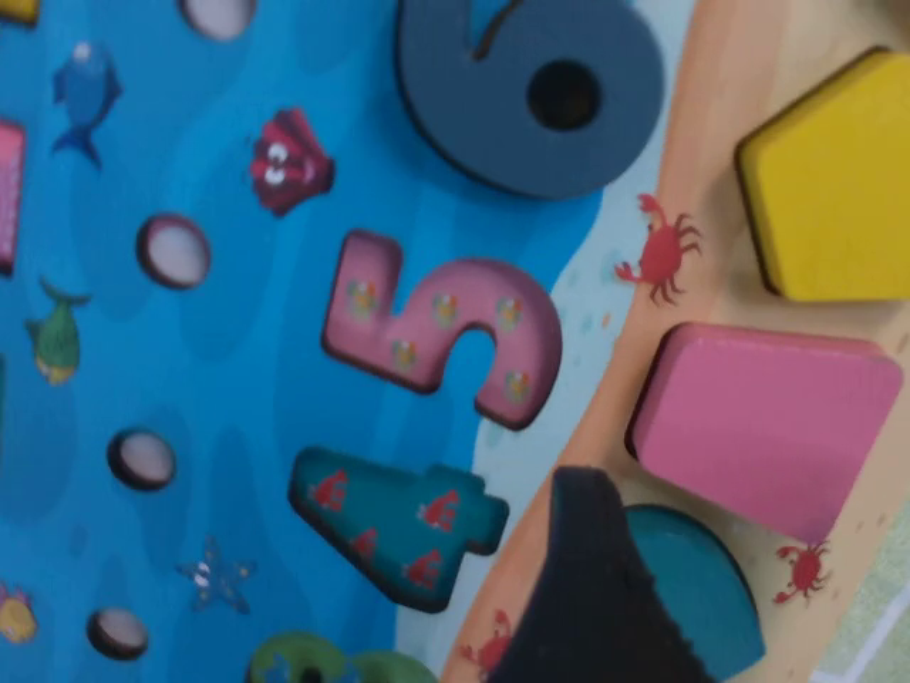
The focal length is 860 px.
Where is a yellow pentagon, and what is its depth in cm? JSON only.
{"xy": [839, 178], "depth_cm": 12.2}
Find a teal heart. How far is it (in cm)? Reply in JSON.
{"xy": [684, 591], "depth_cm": 15.1}
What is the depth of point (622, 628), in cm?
7.3
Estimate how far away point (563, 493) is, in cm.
10.4
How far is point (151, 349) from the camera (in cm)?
15.2
